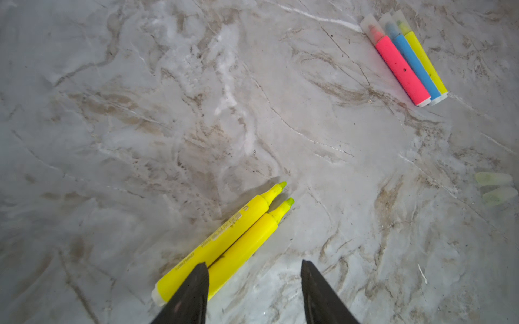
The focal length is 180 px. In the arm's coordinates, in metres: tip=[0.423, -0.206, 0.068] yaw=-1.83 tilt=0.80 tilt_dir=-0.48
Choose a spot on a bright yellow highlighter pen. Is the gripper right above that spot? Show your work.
Bright yellow highlighter pen: at (209, 250)
Where the gripper would land: (240, 262)
Error right in the image: about -0.023 m
Error up in the image: about 0.008 m
Image right, in the arm's axes = (cos(yaw), sin(yaw)) = (cos(-1.83), sin(-1.83)) = (-0.256, -0.967)
Image up, in the arm's axes = (-sin(yaw), cos(yaw)) = (0.967, -0.256)
Move = error right * image right + error up * image up = -0.023 * (-0.256, -0.967) + 0.008 * (0.967, -0.256) = (0.014, 0.020) m
New position = tip + move = (0.423, -0.206) + (0.014, 0.020) = (0.437, -0.186) m
Distance to move = sqrt(0.014^2 + 0.020^2) = 0.024 m
Lined up (within 0.02 m)? 0.024 >= 0.02, so no
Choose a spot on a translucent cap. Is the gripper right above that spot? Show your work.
Translucent cap: at (370, 26)
Where the gripper would land: (240, 262)
Error right in the image: about 0.168 m
Error up in the image: about 0.265 m
Image right, in the arm's axes = (cos(yaw), sin(yaw)) = (cos(-1.83), sin(-1.83)) = (-0.256, -0.967)
Image up, in the arm's axes = (-sin(yaw), cos(yaw)) = (0.967, -0.256)
Move = error right * image right + error up * image up = 0.168 * (-0.256, -0.967) + 0.265 * (0.967, -0.256) = (0.213, -0.230) m
New position = tip + move = (0.423, -0.206) + (0.213, -0.230) = (0.636, -0.436) m
Distance to move = sqrt(0.213^2 + (-0.230)^2) = 0.313 m
Lined up (within 0.02 m)? 0.313 >= 0.02, so no
